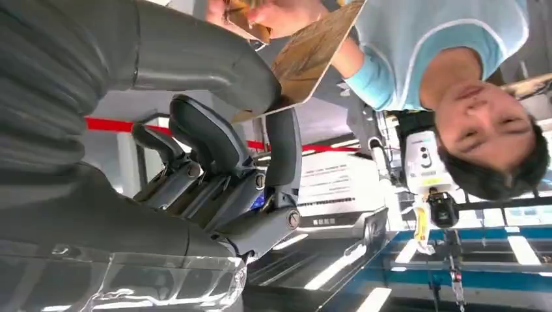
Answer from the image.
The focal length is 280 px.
[request] How far does the camera sit from pixel column 414, row 150?
[reply] Approximately 1.67m.
[request] For my depth test, please say which of pixel column 155, row 119 and pixel column 455, row 215 is the farther object.
[reply] Pixel column 155, row 119.
[request] Which is closer to where the photo was taken from, pixel column 137, row 116 or pixel column 416, row 179?
[reply] Pixel column 416, row 179.
[request] Range to pixel column 424, row 115?
[reply] Approximately 1.66m.
[request] distance from camera to pixel column 428, row 123?
[reply] Approximately 1.65m.
